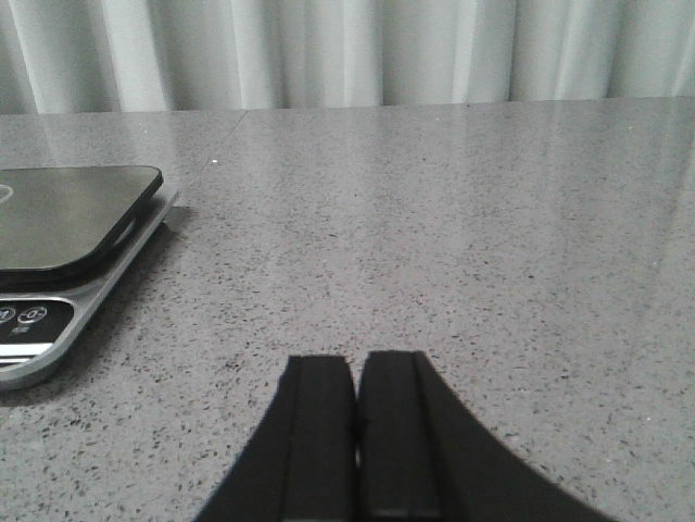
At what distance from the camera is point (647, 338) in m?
0.253

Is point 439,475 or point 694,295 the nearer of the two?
point 439,475

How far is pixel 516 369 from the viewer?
0.238 m

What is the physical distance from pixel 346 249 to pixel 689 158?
335 millimetres

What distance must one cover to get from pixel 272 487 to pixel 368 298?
8.75 inches

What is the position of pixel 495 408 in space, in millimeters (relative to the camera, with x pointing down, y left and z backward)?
(65, -61, -217)

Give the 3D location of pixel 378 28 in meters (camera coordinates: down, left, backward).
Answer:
(-0.265, -0.042, -0.650)

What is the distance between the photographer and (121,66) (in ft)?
2.205

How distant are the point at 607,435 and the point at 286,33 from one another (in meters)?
0.600

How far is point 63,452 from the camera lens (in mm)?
204

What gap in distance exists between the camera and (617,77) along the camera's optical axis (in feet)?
2.249

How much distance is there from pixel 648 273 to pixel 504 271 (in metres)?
0.079

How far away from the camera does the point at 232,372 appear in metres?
0.241

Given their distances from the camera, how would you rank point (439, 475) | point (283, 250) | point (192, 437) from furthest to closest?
point (283, 250), point (192, 437), point (439, 475)

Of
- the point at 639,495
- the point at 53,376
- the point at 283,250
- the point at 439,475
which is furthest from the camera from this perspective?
the point at 283,250

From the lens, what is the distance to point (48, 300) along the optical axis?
25.7 cm

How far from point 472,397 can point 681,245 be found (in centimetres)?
20.0

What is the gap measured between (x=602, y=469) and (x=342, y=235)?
21.1 cm

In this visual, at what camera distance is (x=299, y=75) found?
2.279ft

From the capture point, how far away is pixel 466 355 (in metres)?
0.247

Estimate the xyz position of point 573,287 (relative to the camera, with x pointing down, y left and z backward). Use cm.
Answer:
(2.1, -12.6, -29.4)

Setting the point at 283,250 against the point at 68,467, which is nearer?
the point at 68,467

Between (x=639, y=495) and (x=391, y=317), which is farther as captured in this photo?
(x=391, y=317)
